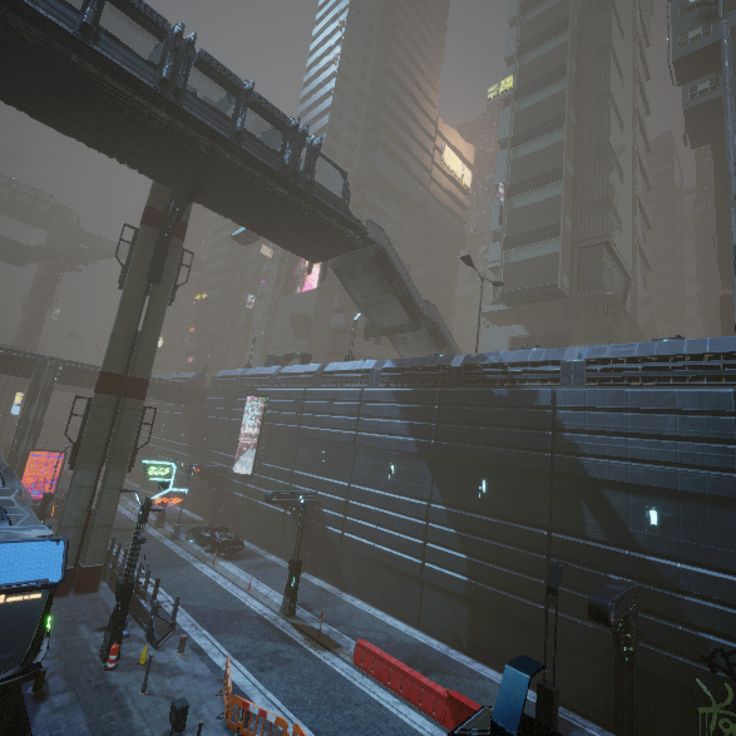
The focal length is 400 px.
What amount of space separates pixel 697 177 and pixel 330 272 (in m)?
75.7

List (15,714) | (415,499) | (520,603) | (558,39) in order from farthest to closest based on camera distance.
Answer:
1. (558,39)
2. (415,499)
3. (520,603)
4. (15,714)

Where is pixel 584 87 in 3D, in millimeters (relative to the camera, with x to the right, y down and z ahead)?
(22689, -29417, 41551)

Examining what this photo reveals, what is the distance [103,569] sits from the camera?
20.9 metres

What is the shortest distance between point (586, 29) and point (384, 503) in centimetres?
5382

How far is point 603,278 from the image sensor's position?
3705 centimetres

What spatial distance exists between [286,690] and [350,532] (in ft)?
34.1

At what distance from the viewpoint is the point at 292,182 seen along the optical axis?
2046cm

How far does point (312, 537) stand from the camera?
26339 millimetres

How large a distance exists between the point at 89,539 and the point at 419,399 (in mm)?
17530

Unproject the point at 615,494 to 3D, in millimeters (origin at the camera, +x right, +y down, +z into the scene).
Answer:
(9473, 4852, 15460)

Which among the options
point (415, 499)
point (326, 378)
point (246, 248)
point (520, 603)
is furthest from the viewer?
point (246, 248)

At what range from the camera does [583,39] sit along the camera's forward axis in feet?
141

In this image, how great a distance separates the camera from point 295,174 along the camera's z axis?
68.0 feet

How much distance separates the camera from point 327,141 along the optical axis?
5391cm

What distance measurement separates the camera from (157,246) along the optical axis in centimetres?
2122

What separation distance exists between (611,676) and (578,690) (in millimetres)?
1387

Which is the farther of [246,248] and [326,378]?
[246,248]

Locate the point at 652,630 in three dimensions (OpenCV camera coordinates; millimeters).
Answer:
(9626, 8861, 13697)

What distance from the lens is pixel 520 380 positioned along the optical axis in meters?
19.5

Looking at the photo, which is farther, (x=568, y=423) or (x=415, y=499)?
(x=415, y=499)

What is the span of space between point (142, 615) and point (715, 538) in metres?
21.5

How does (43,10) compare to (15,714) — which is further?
(43,10)
